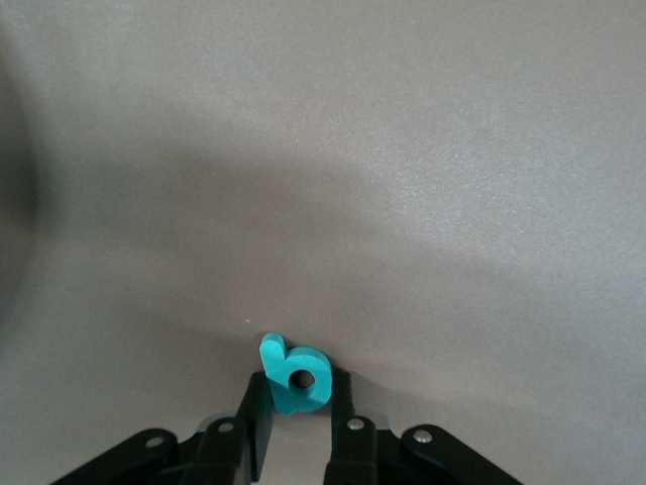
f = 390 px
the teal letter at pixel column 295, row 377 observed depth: 6.1 inches
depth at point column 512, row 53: 5.4 inches
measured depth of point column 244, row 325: 6.0 inches
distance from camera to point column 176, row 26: 5.2 inches
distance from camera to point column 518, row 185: 5.7 inches
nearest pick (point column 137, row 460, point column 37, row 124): Point column 137, row 460
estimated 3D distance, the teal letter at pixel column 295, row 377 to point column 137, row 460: 2.6 inches
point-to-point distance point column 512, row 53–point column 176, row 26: 4.6 inches
